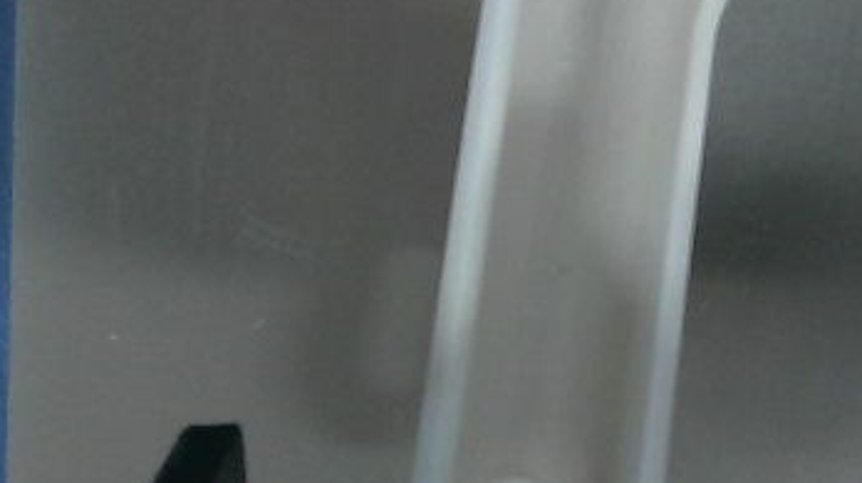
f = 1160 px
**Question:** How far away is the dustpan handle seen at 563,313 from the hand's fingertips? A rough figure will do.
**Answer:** 19 mm

